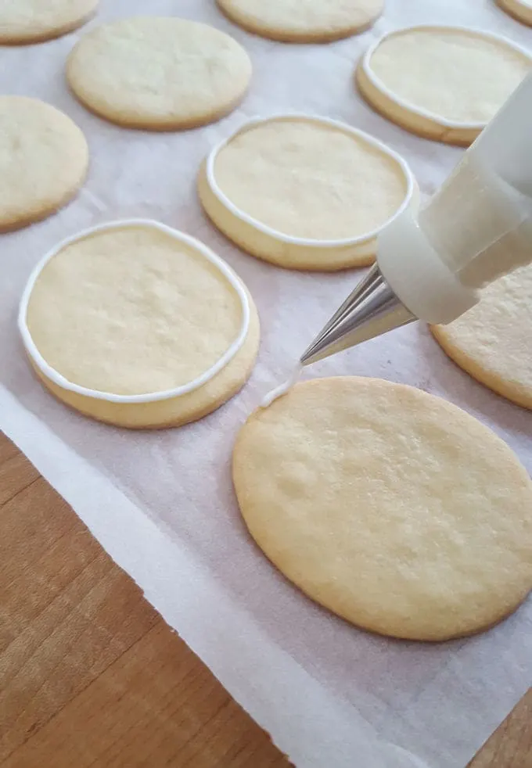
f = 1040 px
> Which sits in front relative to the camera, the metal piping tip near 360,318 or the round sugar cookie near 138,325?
the metal piping tip
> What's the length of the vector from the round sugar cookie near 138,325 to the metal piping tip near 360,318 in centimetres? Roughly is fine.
10 centimetres
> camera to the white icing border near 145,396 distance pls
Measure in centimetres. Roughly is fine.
30 centimetres
